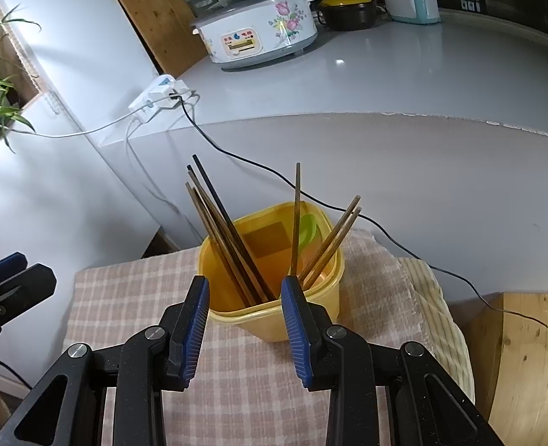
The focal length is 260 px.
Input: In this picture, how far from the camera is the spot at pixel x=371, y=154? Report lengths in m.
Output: It's roughly 0.312 m from the lens.
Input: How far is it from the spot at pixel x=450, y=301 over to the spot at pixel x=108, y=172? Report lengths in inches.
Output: Looks like 32.2 in.
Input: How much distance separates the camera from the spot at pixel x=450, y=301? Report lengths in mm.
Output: Depth: 420 mm.
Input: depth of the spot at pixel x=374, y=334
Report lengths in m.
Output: That's 0.285 m.
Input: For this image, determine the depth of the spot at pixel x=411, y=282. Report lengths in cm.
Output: It's about 31.2 cm away.
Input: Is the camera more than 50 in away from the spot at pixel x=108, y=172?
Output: no
